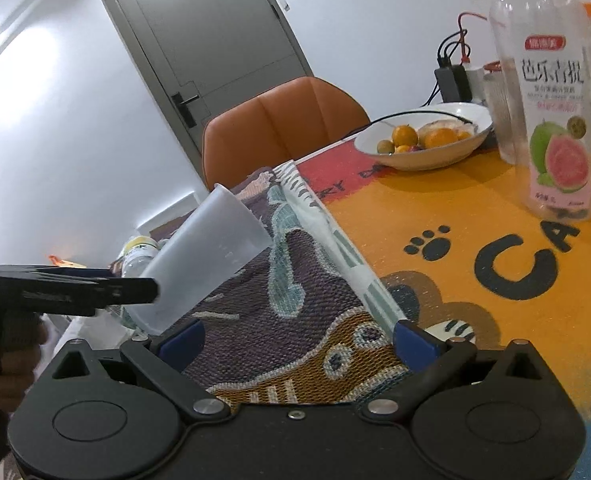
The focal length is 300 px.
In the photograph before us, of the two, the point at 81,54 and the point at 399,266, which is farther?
the point at 81,54

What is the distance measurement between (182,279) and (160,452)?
0.251 metres

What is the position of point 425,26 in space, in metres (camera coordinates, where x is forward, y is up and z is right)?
(0.600, 0.590, 0.352)

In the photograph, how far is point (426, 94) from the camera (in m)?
0.802

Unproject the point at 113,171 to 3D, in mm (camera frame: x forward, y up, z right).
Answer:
(1577, 439, -1133)

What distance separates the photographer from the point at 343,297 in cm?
18.5

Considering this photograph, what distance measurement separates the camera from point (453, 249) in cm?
21.7

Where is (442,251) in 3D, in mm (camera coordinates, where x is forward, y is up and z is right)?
(221, -8, 119)

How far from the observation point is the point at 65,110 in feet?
4.295

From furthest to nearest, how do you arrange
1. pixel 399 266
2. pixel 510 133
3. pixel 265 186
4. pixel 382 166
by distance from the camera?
pixel 265 186
pixel 382 166
pixel 510 133
pixel 399 266

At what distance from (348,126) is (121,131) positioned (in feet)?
4.735

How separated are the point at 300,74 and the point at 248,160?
113.7 cm

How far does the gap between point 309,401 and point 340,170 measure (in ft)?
1.196

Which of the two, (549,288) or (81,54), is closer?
(549,288)

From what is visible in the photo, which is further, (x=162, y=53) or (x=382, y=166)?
(x=162, y=53)

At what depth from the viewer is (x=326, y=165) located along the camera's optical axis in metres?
0.500

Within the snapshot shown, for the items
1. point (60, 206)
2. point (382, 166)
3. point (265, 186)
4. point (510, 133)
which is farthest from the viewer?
point (60, 206)

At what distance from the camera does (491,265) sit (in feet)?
0.607

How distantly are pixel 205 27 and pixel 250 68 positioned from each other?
1.304 feet

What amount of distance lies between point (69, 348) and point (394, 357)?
14.2cm

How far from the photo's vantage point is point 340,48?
112.5 cm

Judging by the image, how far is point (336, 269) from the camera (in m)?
0.217

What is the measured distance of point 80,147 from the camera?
1442mm
